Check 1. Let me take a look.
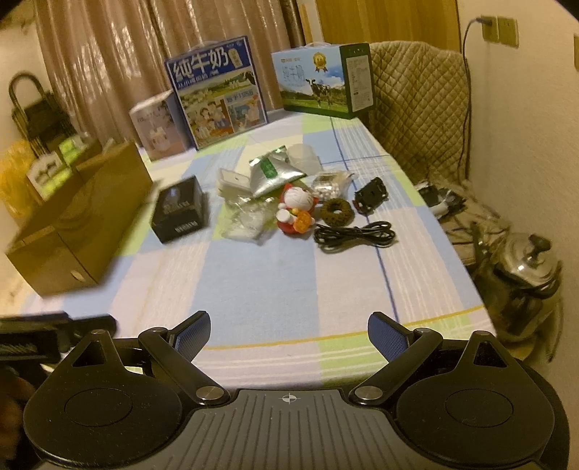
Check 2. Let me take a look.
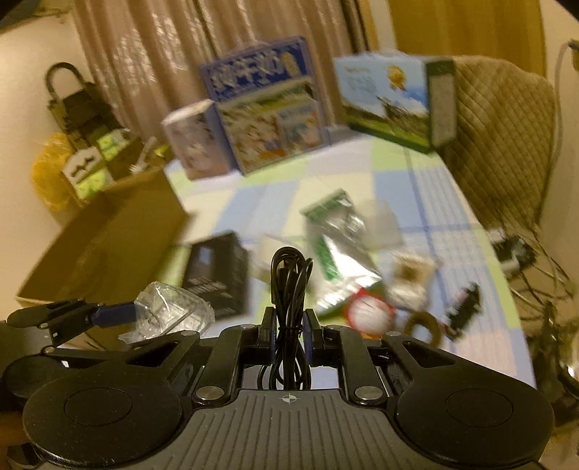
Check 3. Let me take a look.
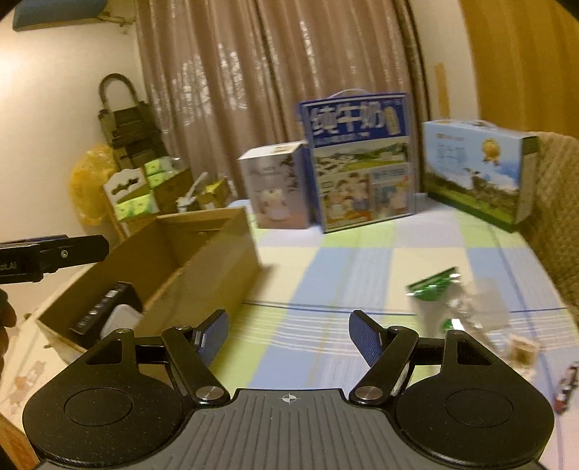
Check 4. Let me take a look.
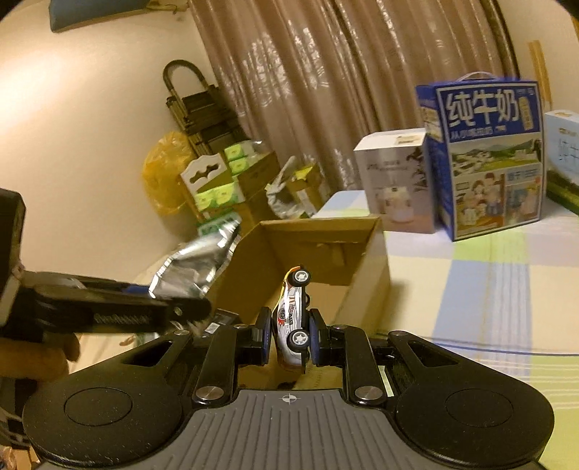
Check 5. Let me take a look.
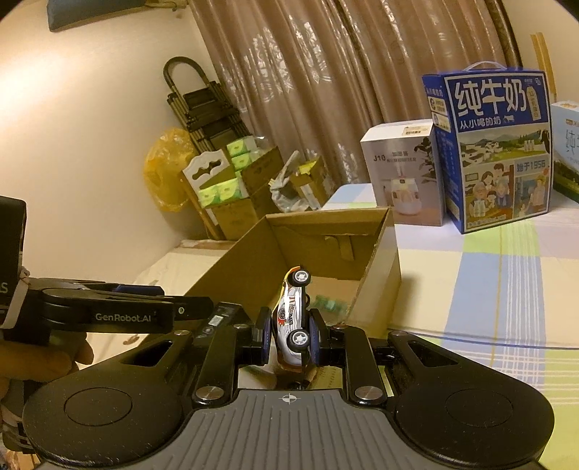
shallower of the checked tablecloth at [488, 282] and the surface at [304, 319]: the surface at [304, 319]
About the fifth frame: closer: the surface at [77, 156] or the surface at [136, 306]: the surface at [136, 306]
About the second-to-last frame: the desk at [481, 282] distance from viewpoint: 33.8 centimetres
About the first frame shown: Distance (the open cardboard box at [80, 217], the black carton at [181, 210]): 18.2 centimetres
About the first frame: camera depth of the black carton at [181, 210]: 38.9 centimetres
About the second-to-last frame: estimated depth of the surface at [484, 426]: 3.7 centimetres
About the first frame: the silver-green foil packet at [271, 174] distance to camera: 40.5 centimetres
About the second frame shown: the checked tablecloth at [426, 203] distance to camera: 39.5 centimetres
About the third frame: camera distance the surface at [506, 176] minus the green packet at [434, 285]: 6.1 centimetres
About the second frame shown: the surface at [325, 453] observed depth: 3.9 centimetres
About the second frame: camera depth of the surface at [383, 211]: 40.8 centimetres
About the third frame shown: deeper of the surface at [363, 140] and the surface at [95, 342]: the surface at [363, 140]
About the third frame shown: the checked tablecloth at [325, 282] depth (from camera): 44.3 centimetres
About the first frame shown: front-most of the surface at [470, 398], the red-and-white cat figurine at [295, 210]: the surface at [470, 398]
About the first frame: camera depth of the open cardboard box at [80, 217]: 34.2 centimetres
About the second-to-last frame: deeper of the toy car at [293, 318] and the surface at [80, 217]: the surface at [80, 217]
